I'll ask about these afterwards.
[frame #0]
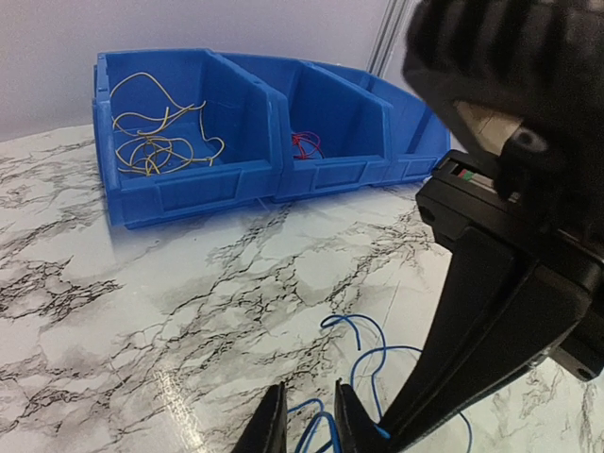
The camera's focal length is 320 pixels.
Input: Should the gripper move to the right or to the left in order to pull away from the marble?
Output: right
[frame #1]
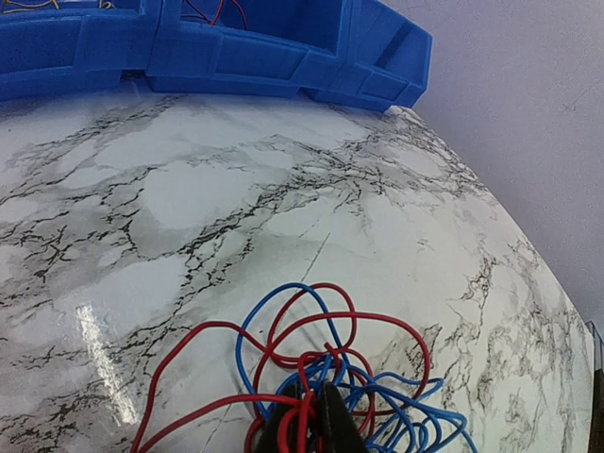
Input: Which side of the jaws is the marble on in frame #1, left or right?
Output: left
